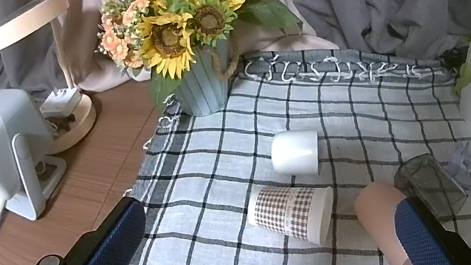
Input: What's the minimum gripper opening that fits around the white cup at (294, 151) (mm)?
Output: 63 millimetres, roughly.
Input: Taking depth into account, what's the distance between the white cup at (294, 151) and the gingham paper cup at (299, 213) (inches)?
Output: That's roughly 4.0 inches.
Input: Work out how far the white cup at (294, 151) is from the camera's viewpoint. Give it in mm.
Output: It's 413 millimetres away.
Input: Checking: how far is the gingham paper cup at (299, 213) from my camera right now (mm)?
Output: 331 millimetres.
